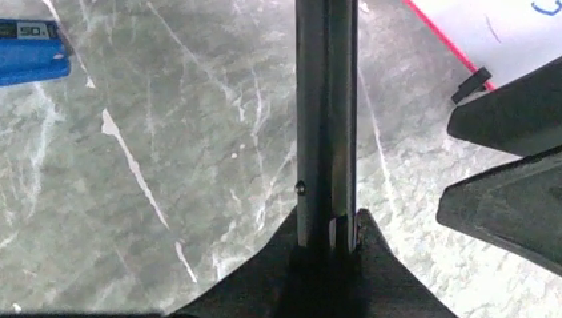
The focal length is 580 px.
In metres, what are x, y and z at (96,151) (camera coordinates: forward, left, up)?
(0.427, 0.128, 0.006)

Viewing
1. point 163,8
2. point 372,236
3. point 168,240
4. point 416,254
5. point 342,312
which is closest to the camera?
point 342,312

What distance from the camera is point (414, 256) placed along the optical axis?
17.84 inches

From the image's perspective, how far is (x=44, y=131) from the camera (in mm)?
424

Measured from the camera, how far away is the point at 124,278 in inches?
15.55

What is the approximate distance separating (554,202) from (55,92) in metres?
0.372

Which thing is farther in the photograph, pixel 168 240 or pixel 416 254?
pixel 416 254

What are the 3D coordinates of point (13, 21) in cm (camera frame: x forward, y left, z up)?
(40.8, 17.6, 9.2)

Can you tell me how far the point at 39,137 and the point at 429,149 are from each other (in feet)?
1.007

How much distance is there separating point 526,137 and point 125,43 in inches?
12.97

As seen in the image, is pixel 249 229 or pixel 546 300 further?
pixel 546 300

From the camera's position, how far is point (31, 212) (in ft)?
1.309

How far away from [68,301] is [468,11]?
0.404 metres

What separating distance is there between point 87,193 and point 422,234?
0.255 metres

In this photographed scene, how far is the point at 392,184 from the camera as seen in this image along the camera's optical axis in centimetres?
47.6

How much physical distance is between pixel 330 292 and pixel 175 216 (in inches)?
13.45

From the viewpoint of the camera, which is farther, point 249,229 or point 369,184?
point 369,184

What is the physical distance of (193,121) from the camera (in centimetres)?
45.5

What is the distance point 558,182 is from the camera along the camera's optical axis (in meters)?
0.158

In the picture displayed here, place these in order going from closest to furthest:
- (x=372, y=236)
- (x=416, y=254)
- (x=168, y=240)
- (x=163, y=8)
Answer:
(x=372, y=236) → (x=168, y=240) → (x=416, y=254) → (x=163, y=8)

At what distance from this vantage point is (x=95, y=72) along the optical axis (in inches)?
17.80

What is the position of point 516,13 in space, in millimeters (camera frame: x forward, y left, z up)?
(499, -214, 133)

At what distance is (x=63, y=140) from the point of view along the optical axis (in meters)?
0.424
